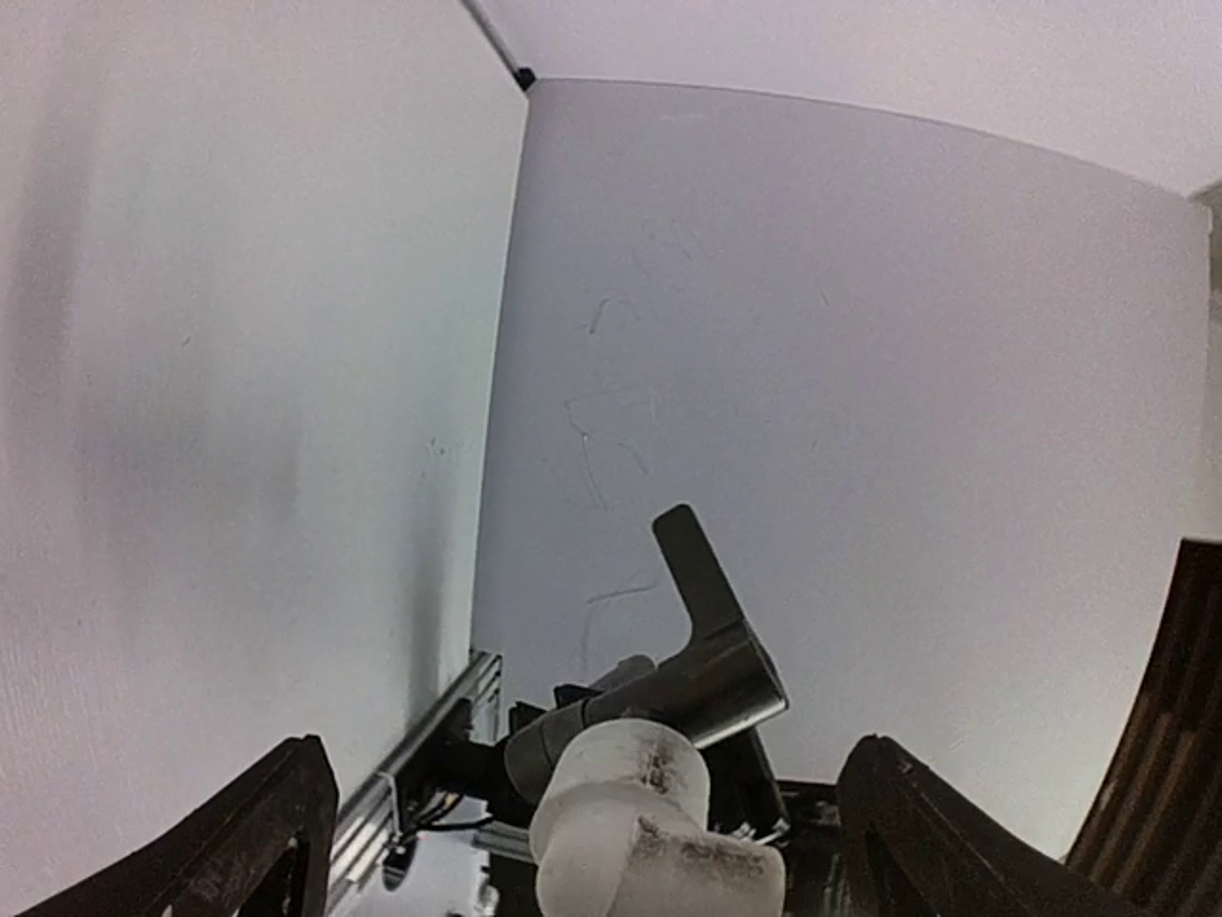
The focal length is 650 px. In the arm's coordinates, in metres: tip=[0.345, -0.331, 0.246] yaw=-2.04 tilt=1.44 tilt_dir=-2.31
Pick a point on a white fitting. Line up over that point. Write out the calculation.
White fitting: at (621, 845)
Where the gripper would land: left of the picture
Offset right in the picture ≈ -0.005 m (measured in the arm's xy plane; from this camera angle, the point appears right of the landing spot)
Offset up in the picture ≈ -0.026 m
Picture right, in the arm's axes = (cos(yaw), sin(yaw)) = (cos(-2.04), sin(-2.04)) = (-0.452, -0.892)
Picture up, in the arm's axes = (-sin(yaw), cos(yaw)) = (0.892, -0.452)
Move = offset right × picture right + offset up × picture up = -0.005 × (-0.452, -0.892) + (-0.026) × (0.892, -0.452) = (-0.021, 0.016) m
Target = tip + move = (0.345, -0.331) + (-0.021, 0.016) = (0.324, -0.315) m
Distance to move = √((-0.021)² + 0.016²) = 0.026 m
Lined up before the move (within 0.02 m)? 0.026 ≥ 0.02, so no
